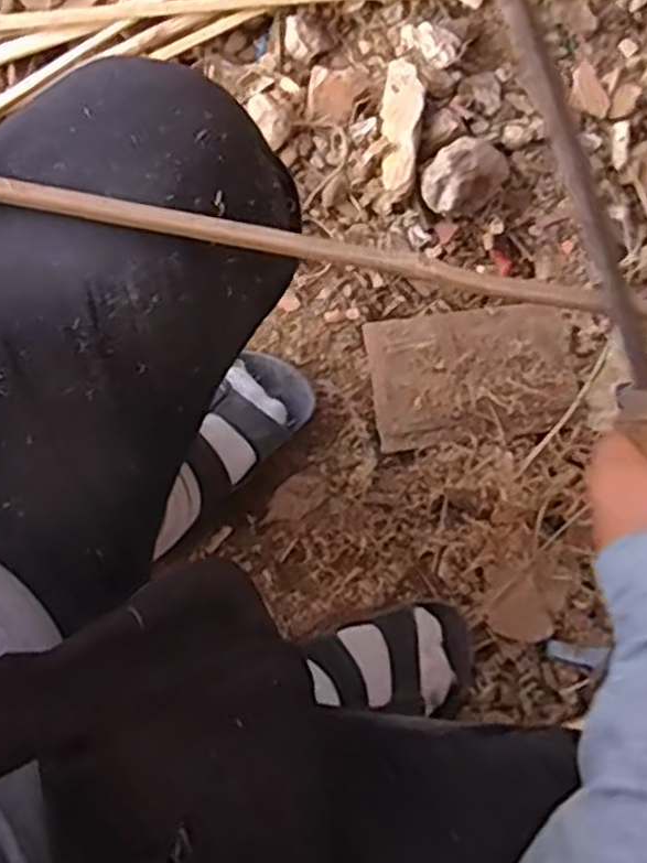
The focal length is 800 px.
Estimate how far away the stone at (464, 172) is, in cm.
79.0
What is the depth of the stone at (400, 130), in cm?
80.1
